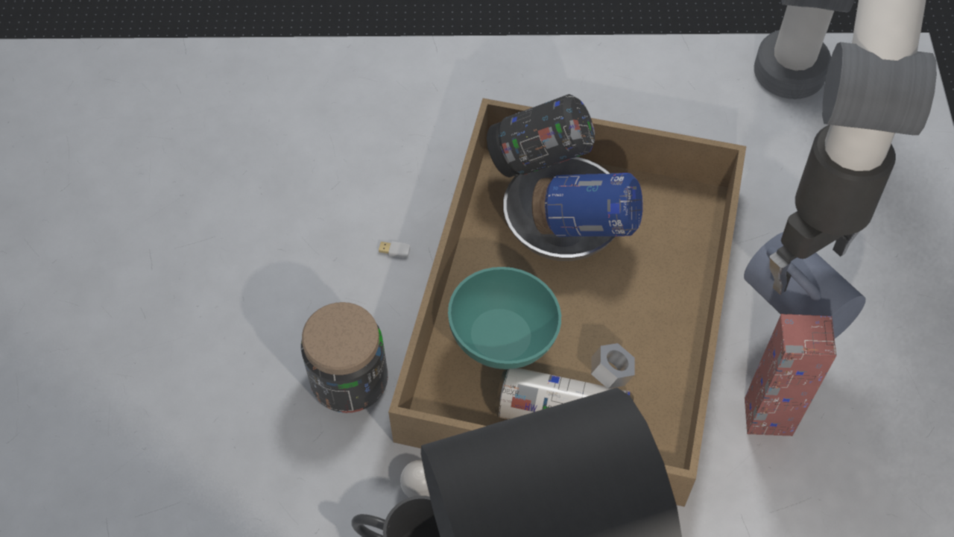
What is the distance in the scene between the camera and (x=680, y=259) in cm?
134.2

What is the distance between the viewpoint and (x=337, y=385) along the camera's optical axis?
118.8 cm

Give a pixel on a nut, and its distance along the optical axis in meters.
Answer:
(616,359), 1.228 meters

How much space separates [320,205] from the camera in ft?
4.546

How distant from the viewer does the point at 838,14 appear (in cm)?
271.8

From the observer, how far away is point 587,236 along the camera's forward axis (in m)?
1.353

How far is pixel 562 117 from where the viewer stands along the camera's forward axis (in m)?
1.265

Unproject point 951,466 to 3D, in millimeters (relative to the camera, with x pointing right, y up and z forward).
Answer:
(479, -200, 1217)

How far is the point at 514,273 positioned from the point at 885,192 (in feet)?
1.514

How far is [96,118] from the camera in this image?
145.3cm

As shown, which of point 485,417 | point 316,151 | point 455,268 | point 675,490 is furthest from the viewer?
point 316,151

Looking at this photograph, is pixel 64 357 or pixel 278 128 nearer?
pixel 64 357

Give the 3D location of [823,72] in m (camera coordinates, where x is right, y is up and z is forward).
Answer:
(0.414, 0.234, 1.440)

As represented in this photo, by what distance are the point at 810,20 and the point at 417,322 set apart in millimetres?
572

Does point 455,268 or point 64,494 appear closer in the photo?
point 64,494

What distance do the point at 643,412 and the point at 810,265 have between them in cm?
22.8

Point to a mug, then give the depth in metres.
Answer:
[806, 288], 1.129 metres

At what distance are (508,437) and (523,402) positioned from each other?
0.611 metres

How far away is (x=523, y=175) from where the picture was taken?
1.352 metres
